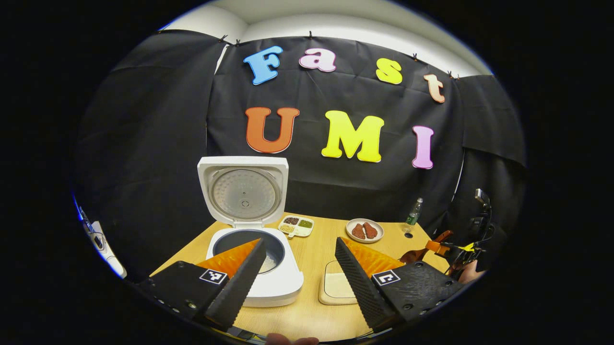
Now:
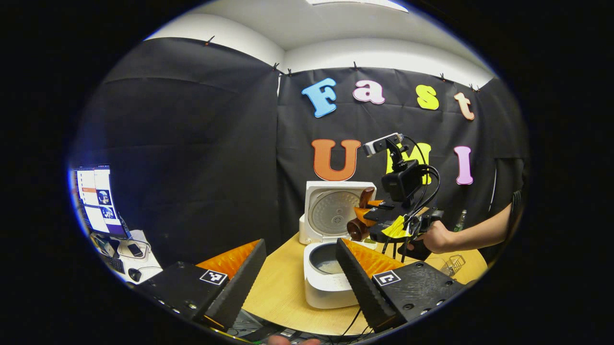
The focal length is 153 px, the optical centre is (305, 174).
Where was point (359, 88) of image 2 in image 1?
[307, 56]
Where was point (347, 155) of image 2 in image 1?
[282, 124]
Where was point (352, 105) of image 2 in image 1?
[296, 72]
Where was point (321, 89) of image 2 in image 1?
[265, 56]
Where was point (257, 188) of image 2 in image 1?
[186, 164]
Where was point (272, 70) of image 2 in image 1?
[218, 42]
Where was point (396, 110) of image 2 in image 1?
[348, 80]
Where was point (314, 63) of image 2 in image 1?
[268, 34]
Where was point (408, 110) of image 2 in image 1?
[362, 81]
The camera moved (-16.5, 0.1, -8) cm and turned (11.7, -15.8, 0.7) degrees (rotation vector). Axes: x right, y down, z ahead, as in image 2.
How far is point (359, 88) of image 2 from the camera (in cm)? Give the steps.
Match in image 1: (307, 56)
Lens distortion: too large to triangulate
Estimated depth ≈ 86.1 cm
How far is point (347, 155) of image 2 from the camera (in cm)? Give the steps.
Match in image 1: (282, 124)
Lens distortion: too large to triangulate
Estimated depth ≈ 91.6 cm
